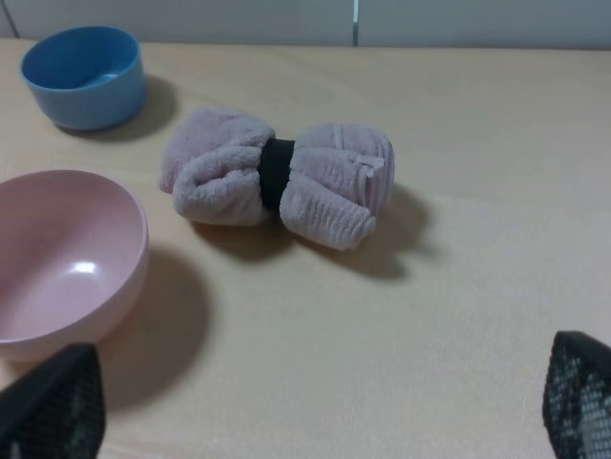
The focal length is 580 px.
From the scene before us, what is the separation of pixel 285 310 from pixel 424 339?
102 millimetres

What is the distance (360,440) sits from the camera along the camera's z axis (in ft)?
1.20

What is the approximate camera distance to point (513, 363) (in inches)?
15.62

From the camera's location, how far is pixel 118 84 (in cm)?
55.6

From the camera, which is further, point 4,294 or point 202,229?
point 202,229

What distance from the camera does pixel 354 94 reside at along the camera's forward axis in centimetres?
61.6

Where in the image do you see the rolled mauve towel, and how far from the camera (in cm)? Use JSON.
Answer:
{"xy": [329, 182], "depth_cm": 42.0}

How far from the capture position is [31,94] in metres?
0.59

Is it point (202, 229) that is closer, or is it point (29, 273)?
point (29, 273)

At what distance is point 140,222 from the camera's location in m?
0.41

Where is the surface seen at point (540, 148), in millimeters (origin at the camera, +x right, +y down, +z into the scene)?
(216, -75, 542)

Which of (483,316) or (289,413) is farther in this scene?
(483,316)

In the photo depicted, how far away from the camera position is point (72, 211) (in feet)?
1.47

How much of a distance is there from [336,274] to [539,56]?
37.7cm

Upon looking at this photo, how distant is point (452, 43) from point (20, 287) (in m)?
0.51

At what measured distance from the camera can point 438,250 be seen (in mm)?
467

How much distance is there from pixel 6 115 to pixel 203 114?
0.890ft

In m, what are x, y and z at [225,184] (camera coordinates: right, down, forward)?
(-0.060, -0.034, 0.425)
